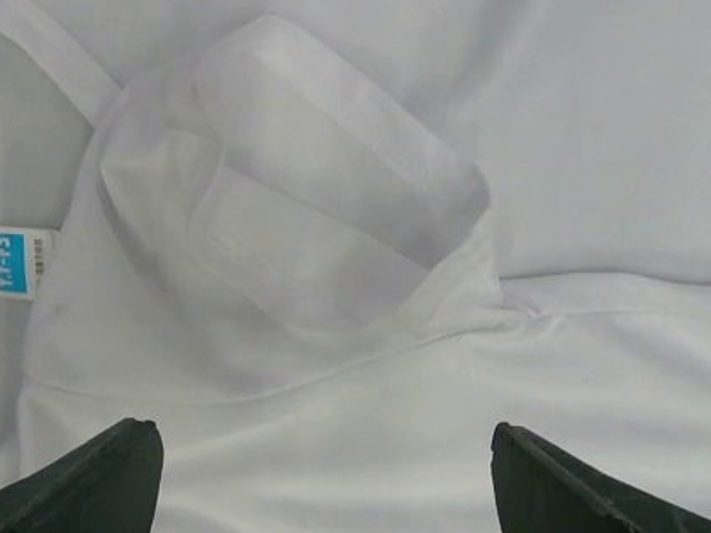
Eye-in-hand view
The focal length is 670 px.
How far forward of the tool tip is the white cloth at pixel column 294, row 153, along the tool axis? Measure in cm.
=> Approximately 12.2 cm.
What's the sideways correction so the jaws line up with the white cloth at pixel column 294, row 153? Measure in cm.
=> I'd say 1.1 cm to the left.
Fingertips: closer than 20 cm to the blue label at pixel column 7, row 245?
=> yes
